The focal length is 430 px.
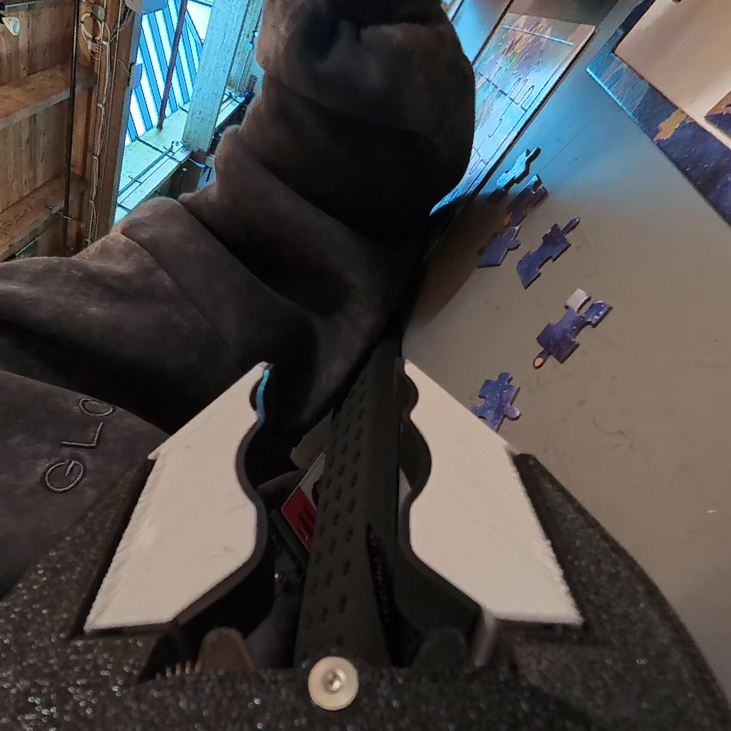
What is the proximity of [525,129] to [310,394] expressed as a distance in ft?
0.917

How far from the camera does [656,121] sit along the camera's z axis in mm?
233

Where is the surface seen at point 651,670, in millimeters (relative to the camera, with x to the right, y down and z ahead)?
(37, 40, 55)

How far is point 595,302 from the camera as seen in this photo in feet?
0.681

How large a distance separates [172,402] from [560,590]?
32.8 centimetres

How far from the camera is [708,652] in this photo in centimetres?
10.9

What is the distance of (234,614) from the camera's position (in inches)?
2.55

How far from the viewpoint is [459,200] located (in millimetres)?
434

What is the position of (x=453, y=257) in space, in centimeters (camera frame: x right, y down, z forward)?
(7.2, -8.9, 38.3)

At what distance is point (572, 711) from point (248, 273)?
0.366m

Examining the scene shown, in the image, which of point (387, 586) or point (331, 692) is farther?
point (387, 586)

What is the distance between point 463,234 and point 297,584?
315 mm

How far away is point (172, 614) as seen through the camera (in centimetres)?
5.8

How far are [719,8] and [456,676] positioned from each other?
0.315 metres

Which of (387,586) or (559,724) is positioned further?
(387,586)

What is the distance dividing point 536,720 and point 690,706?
2.2 centimetres

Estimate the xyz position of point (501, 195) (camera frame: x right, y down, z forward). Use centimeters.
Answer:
(10.2, -12.9, 35.5)

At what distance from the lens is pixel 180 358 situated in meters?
0.335

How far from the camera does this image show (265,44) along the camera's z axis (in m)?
0.316

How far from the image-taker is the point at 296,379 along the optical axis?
1.273ft
